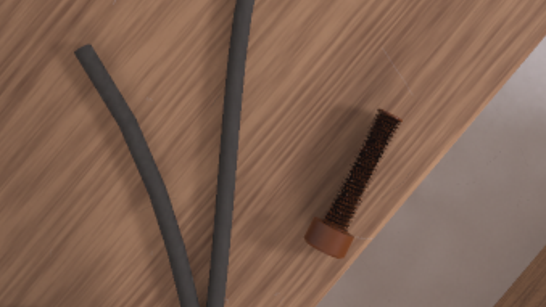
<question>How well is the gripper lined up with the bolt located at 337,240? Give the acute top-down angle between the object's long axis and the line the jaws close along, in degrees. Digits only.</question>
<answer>63</answer>
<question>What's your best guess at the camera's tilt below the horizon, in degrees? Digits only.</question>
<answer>87</answer>
